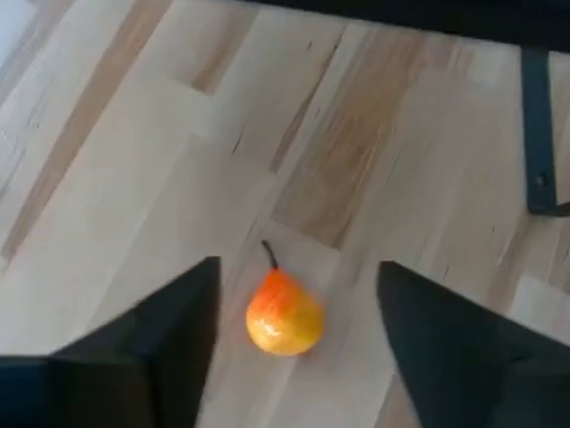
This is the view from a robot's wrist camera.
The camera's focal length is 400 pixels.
[request] How much distance separates the camera from the thin dark stem seen at x=270, y=255?
[reply] approx. 7.3 inches
[request] Say how much deeper the point at x=0, y=37 sits than the point at x=482, y=388.
[reply] approx. 4.8 inches
[request] Where along the depth axis is the point at x=326, y=316, counting from the camera?
[reply] approx. 7.2 inches
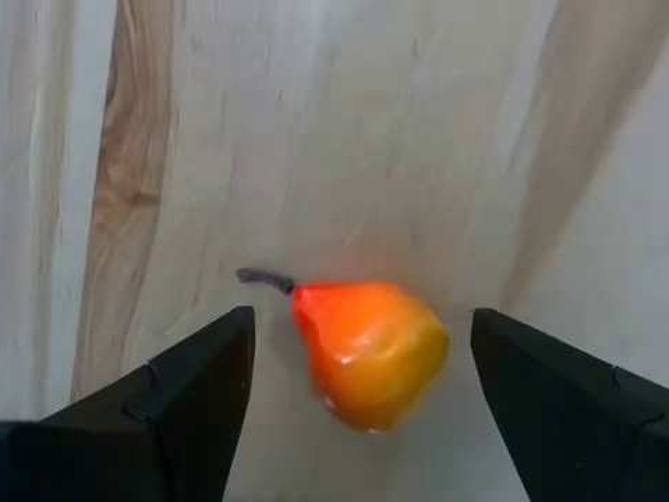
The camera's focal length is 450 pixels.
[request] How much distance separates the camera from the dark stem seen at x=268, y=279?
[reply] approx. 4.4 inches
[request] Say how much deeper the point at x=206, y=46 sits than the point at x=584, y=414.
[reply] approx. 1.3 inches
[request] Where along the depth axis is the point at x=535, y=152, counting from the camera?
[reply] approx. 4.3 inches
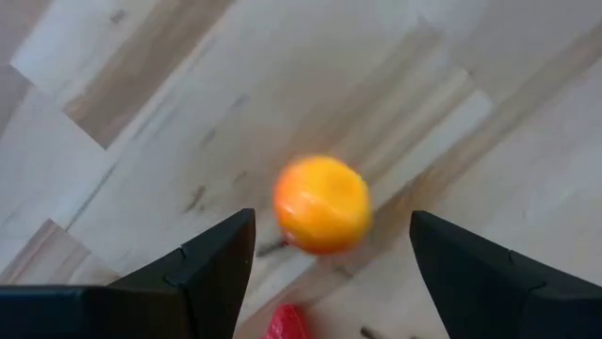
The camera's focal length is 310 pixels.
[request] How much distance separates the camera from the orange fruit seen at x=322, y=205?
[reply] approx. 3.6 inches
[request] Where along the depth axis is the point at x=141, y=224, counting from the camera?
[reply] approx. 4.9 inches
